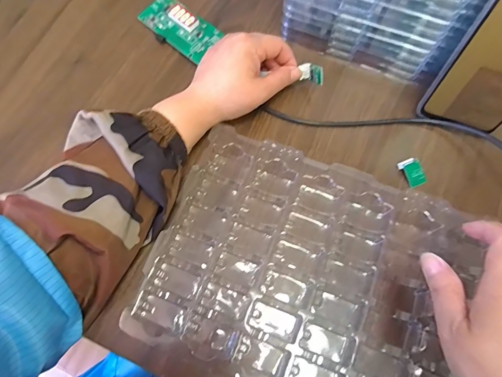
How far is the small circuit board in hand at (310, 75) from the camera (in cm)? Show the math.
Edges: (299, 78), (323, 78)
Physical size ~ 2.4 cm
Size in the image = 323 - 299 = 24 px
Focal length ~ 330 px
Depth = focal length * physical size / size in the image = 330 * 2.4 / 24 = 33.0 cm
